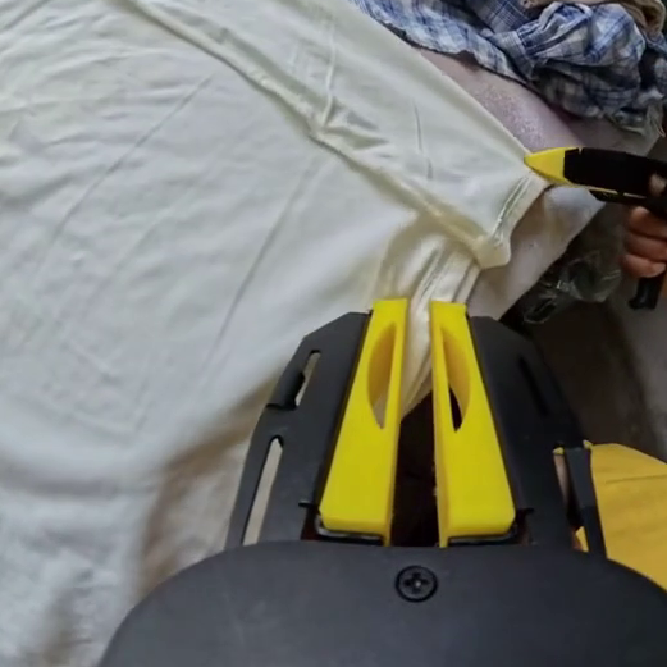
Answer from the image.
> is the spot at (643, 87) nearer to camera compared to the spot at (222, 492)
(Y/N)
N
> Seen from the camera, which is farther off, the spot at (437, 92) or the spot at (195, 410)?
the spot at (437, 92)
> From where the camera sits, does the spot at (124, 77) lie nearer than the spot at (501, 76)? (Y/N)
Y
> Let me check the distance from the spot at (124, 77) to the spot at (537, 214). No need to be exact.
424 millimeters
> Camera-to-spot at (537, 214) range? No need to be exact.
353 millimeters
